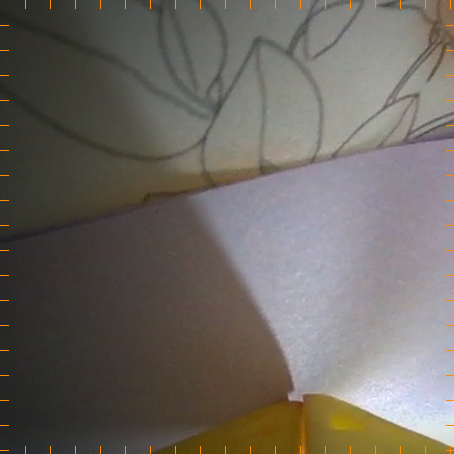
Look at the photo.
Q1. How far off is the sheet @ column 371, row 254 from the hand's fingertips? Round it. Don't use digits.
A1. three centimetres

